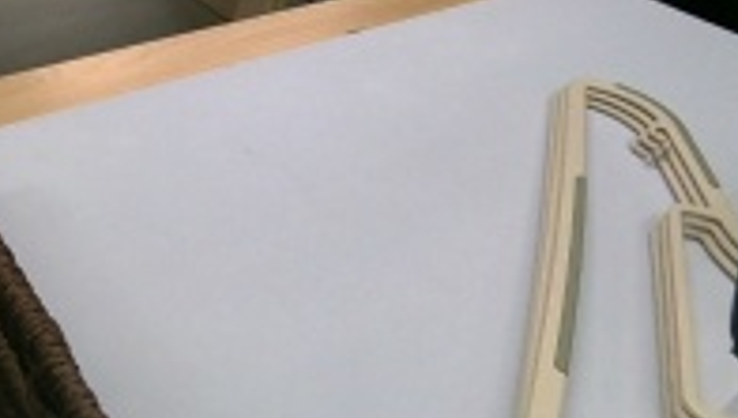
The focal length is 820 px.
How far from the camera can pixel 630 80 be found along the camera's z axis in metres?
0.598

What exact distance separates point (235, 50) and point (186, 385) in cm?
33.6

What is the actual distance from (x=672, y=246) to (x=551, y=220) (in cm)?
5.8

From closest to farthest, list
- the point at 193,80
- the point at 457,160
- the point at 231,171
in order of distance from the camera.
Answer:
the point at 231,171
the point at 457,160
the point at 193,80

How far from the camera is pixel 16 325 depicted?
0.609ft

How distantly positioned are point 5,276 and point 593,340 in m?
0.267

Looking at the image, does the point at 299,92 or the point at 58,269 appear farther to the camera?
the point at 299,92

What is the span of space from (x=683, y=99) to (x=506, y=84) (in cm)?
12.0

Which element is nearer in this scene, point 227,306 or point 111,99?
point 227,306

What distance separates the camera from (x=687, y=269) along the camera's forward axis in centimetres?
42.5

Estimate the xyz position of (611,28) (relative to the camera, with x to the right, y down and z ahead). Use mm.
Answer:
(193, -146, 672)

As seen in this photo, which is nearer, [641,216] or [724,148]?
[641,216]

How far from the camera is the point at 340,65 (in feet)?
1.856

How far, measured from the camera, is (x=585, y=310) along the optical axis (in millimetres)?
395

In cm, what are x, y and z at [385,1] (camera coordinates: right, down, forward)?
(1.4, -18.0, 70.3)

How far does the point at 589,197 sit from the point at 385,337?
0.556ft

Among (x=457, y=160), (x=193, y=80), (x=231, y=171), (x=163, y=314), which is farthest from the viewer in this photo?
(x=193, y=80)

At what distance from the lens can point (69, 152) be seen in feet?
1.449

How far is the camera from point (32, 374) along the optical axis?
0.184 metres

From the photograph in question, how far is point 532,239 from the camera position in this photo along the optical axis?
434mm

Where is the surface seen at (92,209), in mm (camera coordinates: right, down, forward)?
(-141, 0, 404)

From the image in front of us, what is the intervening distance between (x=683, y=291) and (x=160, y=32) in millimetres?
1688

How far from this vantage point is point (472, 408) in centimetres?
33.7
